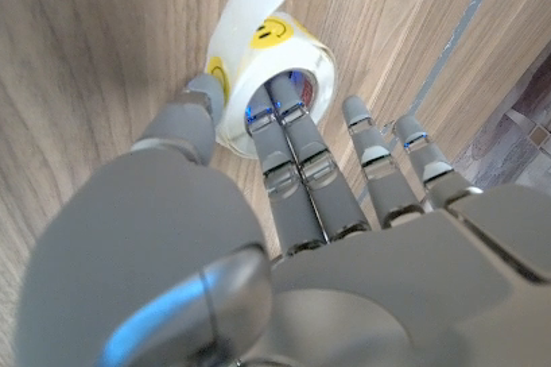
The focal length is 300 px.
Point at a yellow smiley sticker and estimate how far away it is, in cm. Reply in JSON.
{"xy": [275, 31], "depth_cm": 13.7}
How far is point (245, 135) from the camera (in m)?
0.152
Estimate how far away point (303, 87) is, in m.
0.160
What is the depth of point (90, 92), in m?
0.127
